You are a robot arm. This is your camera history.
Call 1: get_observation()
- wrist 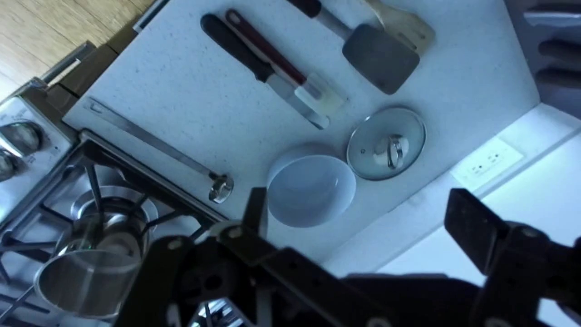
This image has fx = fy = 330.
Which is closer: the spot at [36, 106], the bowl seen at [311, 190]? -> spot at [36, 106]
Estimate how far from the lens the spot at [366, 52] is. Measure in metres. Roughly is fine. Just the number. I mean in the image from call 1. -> 0.54
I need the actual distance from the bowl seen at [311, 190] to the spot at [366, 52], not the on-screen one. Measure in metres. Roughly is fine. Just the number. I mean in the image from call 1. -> 0.29
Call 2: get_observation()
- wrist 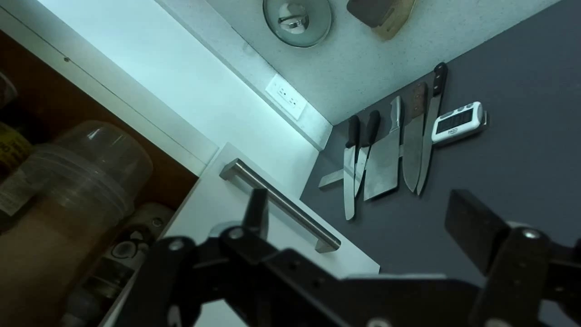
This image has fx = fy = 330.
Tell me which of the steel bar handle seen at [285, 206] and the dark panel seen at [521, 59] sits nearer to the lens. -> steel bar handle
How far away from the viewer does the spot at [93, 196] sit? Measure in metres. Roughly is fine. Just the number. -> 0.33
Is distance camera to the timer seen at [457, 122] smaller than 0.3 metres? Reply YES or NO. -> NO
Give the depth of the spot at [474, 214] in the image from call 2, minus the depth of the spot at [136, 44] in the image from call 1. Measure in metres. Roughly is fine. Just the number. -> -0.36
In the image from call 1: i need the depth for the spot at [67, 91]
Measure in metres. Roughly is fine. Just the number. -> 0.59
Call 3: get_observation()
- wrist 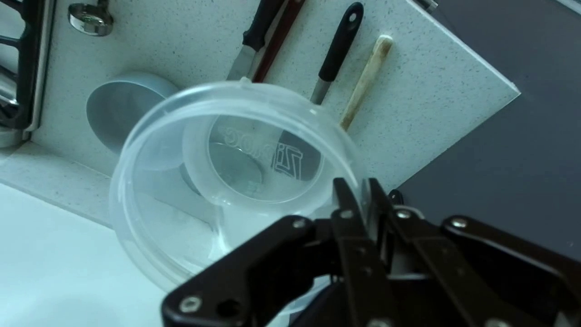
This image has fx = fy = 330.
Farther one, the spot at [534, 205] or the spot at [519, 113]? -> spot at [519, 113]
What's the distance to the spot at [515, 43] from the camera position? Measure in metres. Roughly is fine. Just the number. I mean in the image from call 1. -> 0.62
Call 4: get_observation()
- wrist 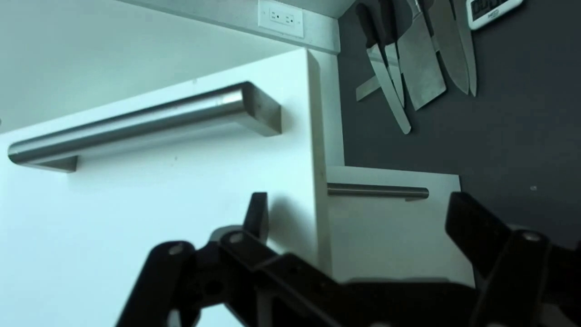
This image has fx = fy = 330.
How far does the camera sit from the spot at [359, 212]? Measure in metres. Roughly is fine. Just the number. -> 0.44
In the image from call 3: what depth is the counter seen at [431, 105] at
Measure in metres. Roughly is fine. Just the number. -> 0.54
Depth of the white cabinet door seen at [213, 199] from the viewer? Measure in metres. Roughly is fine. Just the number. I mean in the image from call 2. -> 0.37
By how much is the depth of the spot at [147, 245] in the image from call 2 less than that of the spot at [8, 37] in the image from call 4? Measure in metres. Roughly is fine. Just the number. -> 0.14
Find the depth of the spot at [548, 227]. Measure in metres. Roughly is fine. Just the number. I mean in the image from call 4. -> 0.43
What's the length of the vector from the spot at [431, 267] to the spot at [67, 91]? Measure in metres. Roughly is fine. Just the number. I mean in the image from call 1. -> 0.76
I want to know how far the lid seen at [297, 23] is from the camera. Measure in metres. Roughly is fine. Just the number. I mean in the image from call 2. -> 0.77
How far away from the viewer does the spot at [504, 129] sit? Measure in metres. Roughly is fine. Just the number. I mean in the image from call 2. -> 0.50
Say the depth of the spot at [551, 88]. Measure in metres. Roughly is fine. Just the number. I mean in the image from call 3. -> 0.47
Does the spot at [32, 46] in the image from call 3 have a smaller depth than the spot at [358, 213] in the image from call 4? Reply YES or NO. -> NO
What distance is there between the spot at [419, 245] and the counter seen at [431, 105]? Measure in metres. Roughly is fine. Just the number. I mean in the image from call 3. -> 0.50
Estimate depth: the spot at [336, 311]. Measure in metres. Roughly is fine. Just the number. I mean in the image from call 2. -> 0.07
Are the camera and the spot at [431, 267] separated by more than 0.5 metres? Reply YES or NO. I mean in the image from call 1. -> YES
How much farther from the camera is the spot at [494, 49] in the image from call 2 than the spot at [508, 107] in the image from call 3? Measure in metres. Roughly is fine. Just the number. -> 0.12
